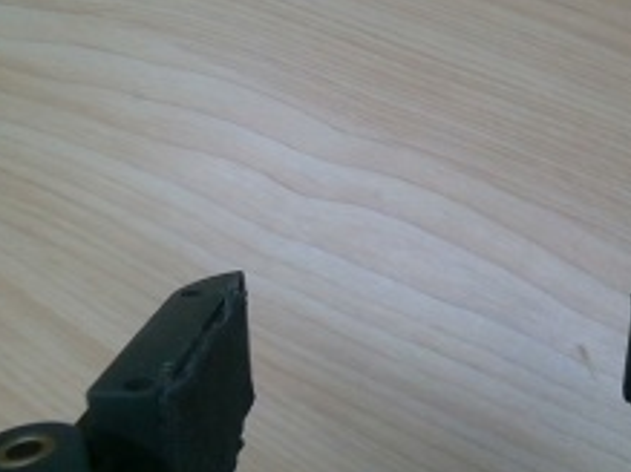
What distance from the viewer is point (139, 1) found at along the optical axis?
0.25m

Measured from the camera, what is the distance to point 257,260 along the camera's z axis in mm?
186

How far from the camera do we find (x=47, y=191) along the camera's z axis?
206mm

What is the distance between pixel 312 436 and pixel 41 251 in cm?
9.8

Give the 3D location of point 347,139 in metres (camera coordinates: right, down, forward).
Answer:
(0.011, -0.031, 0.206)

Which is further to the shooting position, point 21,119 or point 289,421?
point 21,119

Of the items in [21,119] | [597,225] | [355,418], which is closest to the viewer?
[355,418]

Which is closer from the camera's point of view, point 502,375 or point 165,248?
point 502,375

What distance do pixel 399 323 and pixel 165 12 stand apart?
0.15 m

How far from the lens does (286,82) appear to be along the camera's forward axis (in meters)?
0.22

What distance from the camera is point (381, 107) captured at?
21.2cm

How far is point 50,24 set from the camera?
0.24 m

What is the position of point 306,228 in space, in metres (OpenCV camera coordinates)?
(-0.002, -0.002, 0.190)

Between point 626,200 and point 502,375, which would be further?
point 626,200

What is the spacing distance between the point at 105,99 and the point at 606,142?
0.551ft

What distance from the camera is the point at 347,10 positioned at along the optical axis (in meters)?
0.24

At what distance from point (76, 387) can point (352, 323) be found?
0.246 ft

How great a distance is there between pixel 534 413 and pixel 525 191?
7.0 cm

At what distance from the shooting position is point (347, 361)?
0.551 ft

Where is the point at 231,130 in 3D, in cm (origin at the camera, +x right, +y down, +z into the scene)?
(-2.7, -3.4, 21.2)

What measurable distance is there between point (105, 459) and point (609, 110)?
0.19 metres

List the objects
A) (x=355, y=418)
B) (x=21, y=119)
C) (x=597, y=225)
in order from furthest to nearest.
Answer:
(x=21, y=119) → (x=597, y=225) → (x=355, y=418)

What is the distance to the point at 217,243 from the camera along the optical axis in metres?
0.19
